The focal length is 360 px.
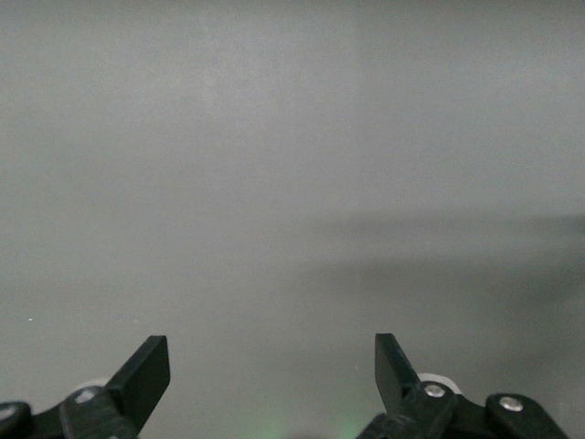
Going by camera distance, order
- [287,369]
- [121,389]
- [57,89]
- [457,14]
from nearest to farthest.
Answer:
[121,389] → [457,14] → [57,89] → [287,369]

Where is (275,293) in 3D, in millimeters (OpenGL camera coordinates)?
(-33, -114, -583)

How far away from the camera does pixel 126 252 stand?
22.63 inches

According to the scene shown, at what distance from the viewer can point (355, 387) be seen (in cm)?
62.1

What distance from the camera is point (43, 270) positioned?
1.924 feet

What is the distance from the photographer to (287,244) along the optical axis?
22.15 inches

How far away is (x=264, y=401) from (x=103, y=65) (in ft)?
1.987

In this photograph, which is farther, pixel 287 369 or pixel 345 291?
pixel 287 369

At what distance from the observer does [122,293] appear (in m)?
0.592

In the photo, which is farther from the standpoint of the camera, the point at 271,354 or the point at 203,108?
the point at 271,354

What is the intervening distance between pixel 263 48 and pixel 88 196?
13.89 inches

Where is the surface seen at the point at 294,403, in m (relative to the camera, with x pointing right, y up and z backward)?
(-0.001, -0.324, -0.633)

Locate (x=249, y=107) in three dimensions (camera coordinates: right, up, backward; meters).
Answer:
(-0.067, 0.169, -0.515)

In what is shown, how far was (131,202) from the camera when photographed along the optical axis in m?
0.555

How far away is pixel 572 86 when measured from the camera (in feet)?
1.621

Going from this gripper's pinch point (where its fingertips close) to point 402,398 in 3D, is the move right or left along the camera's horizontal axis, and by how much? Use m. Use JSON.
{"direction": "right", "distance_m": 0.045}

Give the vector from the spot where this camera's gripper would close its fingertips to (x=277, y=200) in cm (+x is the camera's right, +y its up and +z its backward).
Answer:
(-1.7, 9.7, -38.2)

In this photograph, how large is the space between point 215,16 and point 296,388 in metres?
0.605

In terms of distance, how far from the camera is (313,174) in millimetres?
535

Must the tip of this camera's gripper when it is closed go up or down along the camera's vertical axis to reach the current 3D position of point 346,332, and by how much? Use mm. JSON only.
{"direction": "down", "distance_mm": 121}

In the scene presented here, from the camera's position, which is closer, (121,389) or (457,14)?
(121,389)

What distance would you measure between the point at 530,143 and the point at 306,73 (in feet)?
1.122

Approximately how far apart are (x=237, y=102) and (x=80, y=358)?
522 millimetres

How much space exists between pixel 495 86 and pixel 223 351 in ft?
1.949

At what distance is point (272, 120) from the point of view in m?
0.518

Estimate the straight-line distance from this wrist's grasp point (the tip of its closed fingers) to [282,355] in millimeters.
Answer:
476

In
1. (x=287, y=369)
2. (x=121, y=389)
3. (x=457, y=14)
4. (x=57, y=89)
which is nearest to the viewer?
(x=121, y=389)
